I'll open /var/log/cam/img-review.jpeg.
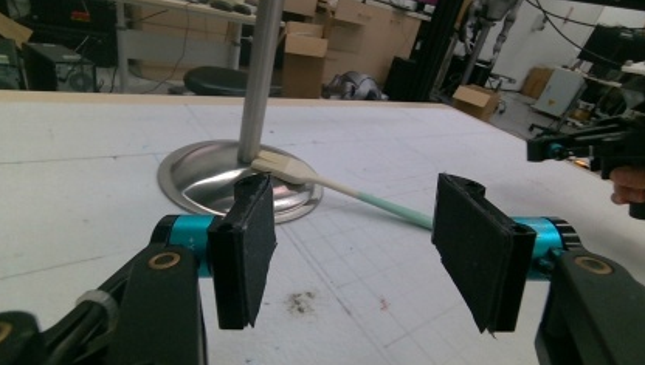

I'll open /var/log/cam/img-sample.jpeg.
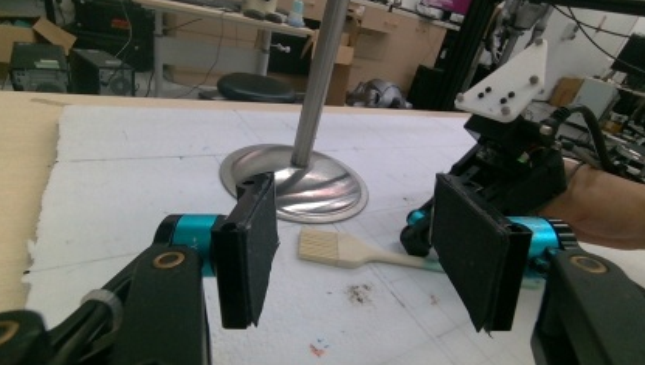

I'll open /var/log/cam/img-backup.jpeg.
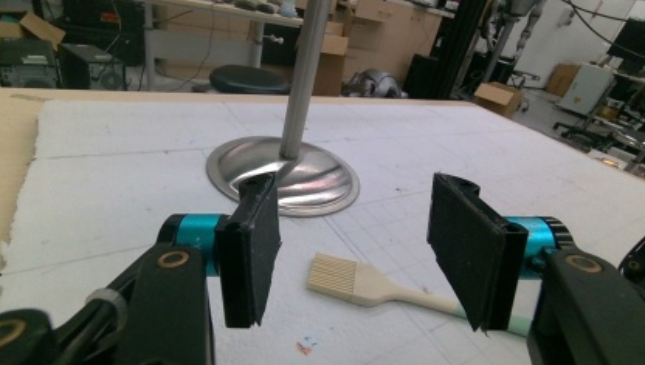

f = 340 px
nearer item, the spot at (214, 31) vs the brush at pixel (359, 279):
the brush at pixel (359, 279)
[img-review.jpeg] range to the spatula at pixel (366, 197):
0.32 meters
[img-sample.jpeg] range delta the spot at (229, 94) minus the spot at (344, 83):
-1.17 meters
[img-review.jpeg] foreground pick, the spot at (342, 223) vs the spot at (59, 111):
the spot at (342, 223)
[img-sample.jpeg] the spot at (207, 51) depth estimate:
1.92 meters
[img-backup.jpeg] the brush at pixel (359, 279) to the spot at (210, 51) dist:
2.01 meters
